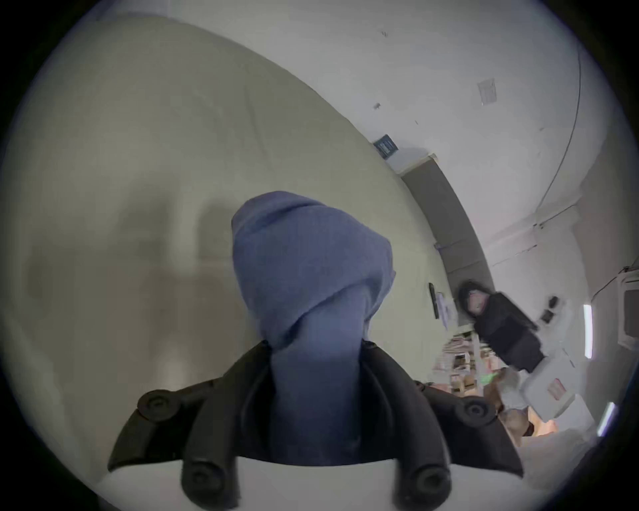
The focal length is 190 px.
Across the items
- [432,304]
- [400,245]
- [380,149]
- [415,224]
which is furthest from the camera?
[380,149]

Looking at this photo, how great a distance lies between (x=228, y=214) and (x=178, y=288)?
76mm

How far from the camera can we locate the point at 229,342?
0.115 meters

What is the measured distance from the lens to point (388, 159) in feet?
3.962

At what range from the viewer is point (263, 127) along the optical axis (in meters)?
0.234

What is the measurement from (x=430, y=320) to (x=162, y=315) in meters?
0.681

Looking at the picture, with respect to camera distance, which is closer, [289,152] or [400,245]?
[289,152]

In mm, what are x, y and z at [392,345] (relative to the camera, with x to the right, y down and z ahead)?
(130, 160, 298)

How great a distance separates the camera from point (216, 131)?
0.165 metres

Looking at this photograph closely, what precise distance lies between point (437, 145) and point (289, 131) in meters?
1.365

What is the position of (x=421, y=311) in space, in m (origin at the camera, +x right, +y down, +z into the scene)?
(0.298, 0.162, 0.486)

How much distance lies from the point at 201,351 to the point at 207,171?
151 millimetres

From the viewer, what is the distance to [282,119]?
289 millimetres

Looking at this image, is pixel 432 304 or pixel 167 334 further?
pixel 432 304

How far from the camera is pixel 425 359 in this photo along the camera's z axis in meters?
0.418

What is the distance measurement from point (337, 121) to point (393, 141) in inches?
26.05

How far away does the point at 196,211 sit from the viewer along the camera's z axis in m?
0.128

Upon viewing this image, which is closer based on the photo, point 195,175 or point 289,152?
point 195,175

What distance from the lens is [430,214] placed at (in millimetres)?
1079

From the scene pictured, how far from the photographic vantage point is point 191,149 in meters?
0.136

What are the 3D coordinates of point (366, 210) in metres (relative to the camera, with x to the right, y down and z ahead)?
(0.105, -0.103, 0.405)

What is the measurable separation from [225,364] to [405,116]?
4.363ft

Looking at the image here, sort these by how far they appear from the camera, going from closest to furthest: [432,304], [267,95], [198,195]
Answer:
[198,195] < [267,95] < [432,304]
